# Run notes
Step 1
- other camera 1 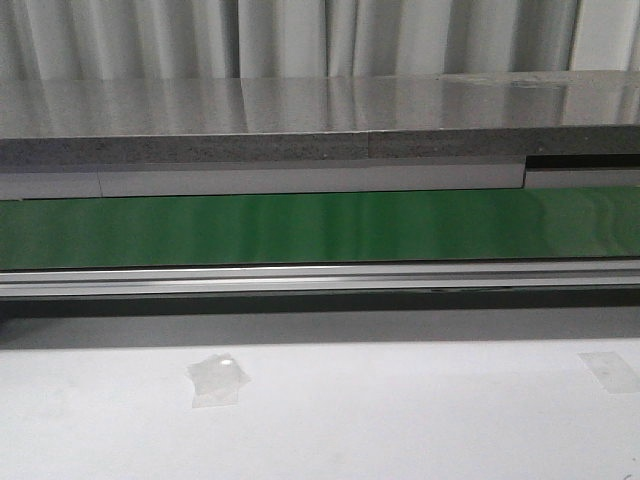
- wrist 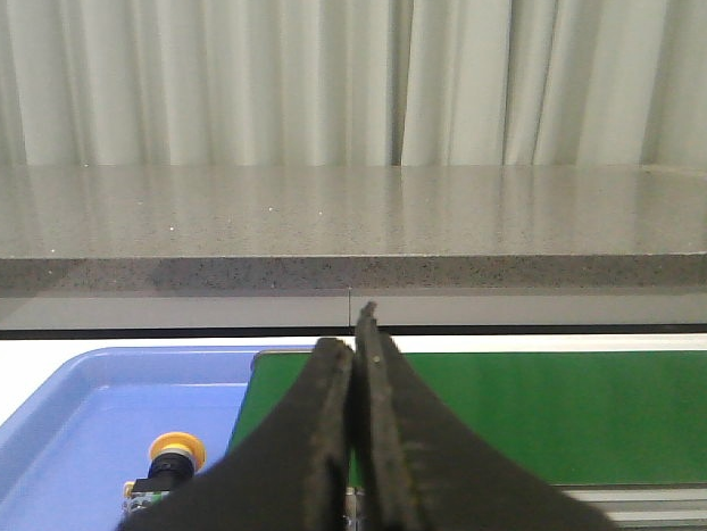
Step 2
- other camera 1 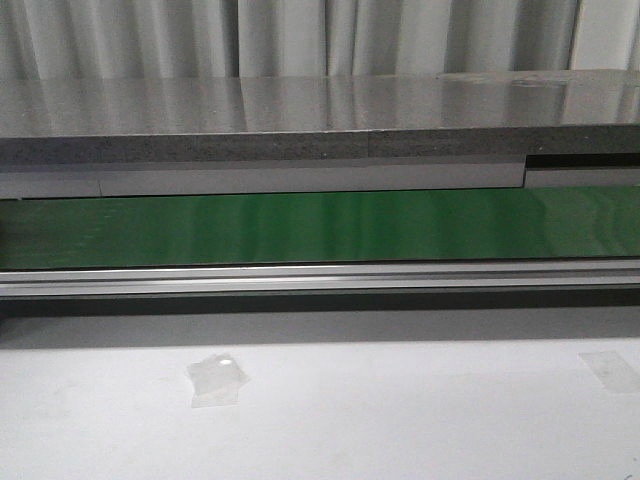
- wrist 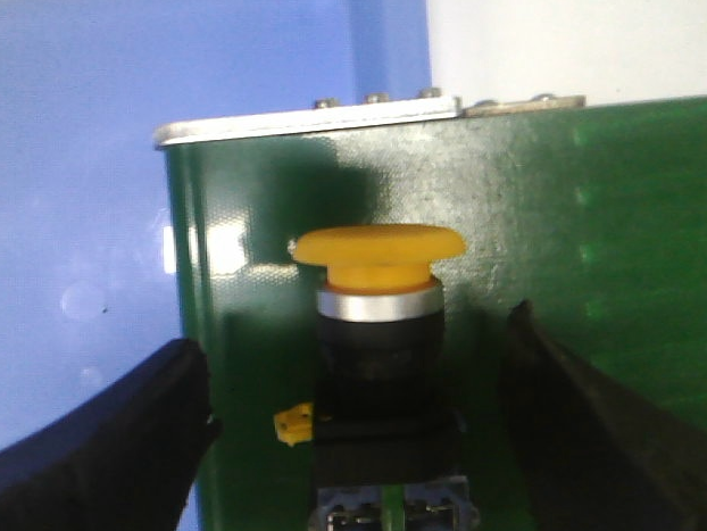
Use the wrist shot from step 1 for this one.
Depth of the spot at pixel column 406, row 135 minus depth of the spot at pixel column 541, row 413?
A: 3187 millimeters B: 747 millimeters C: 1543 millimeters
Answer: B
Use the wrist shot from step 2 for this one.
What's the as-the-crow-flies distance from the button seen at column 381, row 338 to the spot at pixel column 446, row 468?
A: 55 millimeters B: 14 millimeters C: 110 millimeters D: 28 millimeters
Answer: D
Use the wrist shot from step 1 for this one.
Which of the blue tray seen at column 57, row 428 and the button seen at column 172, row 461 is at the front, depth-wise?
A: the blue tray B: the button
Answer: B
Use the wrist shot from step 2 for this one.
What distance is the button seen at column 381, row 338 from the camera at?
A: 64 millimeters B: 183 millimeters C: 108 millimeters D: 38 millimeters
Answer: C
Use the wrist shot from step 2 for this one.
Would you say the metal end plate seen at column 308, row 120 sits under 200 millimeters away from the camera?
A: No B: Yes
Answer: B
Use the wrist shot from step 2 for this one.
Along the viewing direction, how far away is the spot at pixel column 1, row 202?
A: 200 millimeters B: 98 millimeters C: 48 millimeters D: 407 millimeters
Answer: A
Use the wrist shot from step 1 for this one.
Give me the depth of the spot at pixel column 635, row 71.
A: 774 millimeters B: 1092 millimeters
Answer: B
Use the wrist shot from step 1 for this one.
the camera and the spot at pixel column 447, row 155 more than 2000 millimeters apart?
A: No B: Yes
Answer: A
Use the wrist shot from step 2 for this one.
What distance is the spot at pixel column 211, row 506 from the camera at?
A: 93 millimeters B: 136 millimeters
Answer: B
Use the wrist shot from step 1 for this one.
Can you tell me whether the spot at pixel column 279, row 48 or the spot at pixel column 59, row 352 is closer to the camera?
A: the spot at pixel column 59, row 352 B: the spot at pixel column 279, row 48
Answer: A
